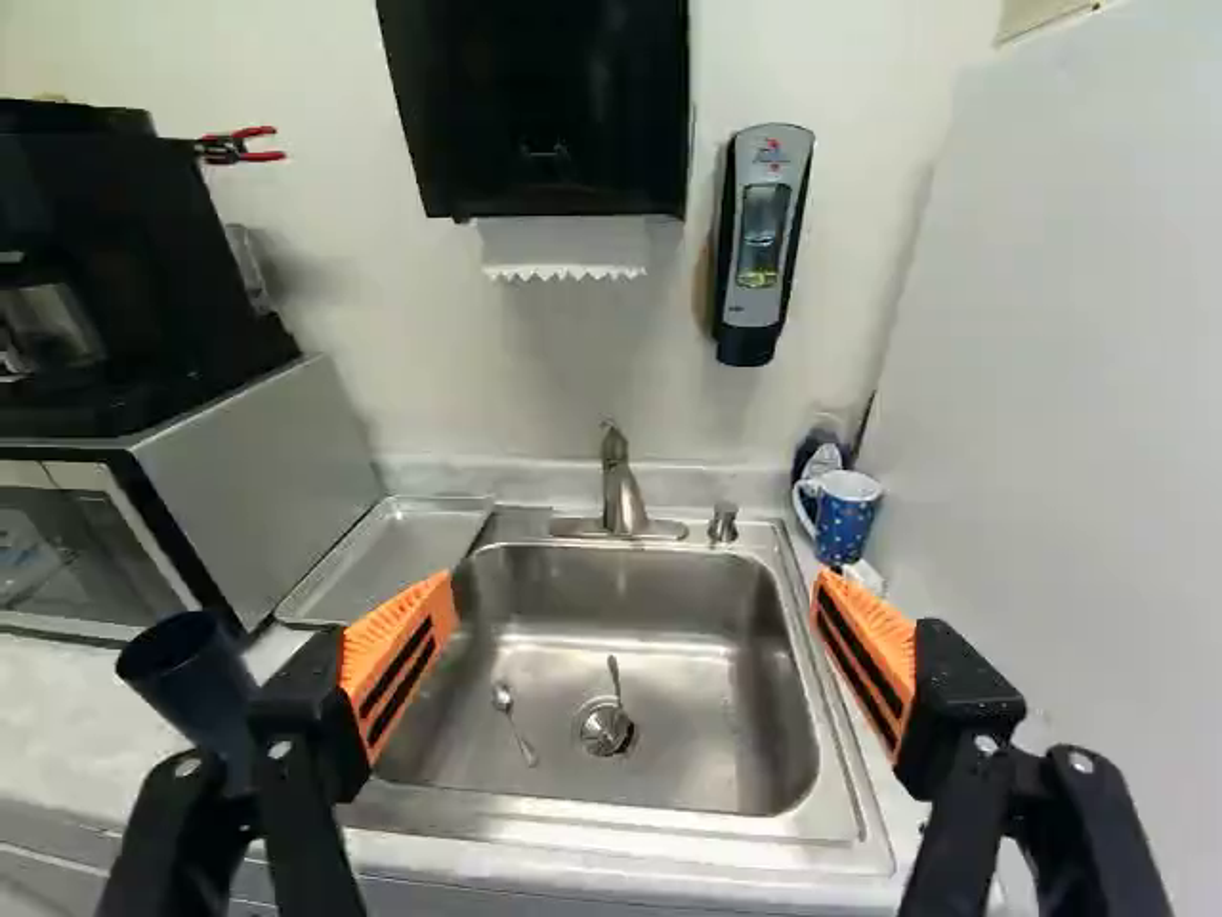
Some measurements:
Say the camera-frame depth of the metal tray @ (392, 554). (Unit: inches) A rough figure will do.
32 inches
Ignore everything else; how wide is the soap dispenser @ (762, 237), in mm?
110 millimeters
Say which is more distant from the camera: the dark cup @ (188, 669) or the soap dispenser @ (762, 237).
the soap dispenser
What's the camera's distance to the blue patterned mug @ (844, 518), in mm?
694 millimeters
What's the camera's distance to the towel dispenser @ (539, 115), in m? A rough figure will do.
0.45 meters
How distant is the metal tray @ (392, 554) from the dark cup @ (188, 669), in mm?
378 millimeters
